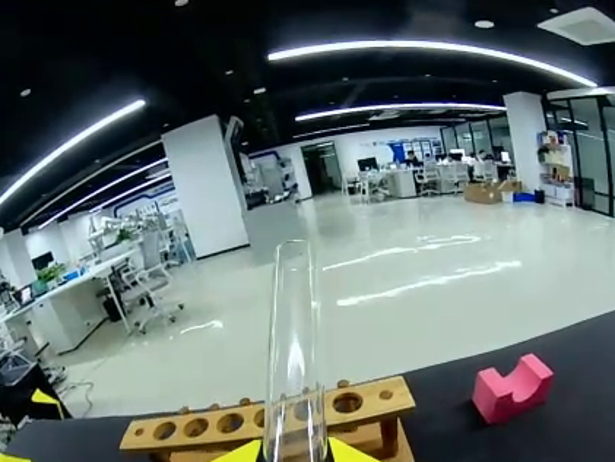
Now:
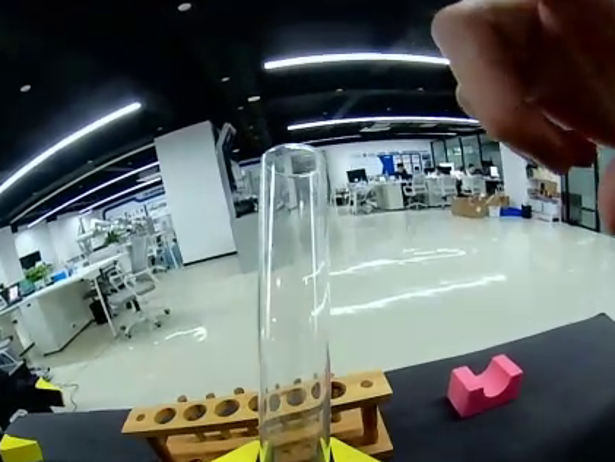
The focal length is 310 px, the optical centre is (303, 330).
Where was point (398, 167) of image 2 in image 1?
[408, 154]
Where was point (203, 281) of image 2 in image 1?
[217, 274]
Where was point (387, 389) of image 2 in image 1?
[410, 401]
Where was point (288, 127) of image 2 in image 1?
[296, 118]
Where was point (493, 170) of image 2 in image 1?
[504, 155]
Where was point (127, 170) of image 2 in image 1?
[136, 167]
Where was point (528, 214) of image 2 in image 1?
[541, 199]
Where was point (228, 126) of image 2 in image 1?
[235, 119]
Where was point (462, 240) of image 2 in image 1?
[476, 227]
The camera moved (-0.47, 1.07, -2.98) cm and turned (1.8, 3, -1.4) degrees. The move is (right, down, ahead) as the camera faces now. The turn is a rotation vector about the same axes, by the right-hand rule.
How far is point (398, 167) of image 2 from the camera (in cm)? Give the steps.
Same point in image 1: (408, 154)
Lens distortion: too large to triangulate
Estimated depth ≈ 586.3 cm
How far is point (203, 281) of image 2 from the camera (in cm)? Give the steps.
Same point in image 1: (217, 274)
Lens distortion: small
Without the rotation = (217, 274) rotated by (-1.8, -3, 1.4) degrees = (201, 281)
Shift in x = 201 - 203 = -2 px, too small to triangulate
Estimated depth ≈ 392.9 cm
